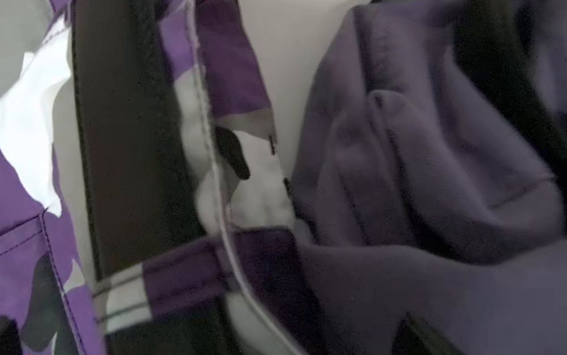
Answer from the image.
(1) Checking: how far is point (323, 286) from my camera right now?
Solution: 165 millimeters.
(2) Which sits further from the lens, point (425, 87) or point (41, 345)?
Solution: Point (425, 87).
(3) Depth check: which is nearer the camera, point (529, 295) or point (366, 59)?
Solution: Point (529, 295).
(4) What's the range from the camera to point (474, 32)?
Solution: 204 millimeters.
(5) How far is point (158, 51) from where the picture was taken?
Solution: 100 millimeters.
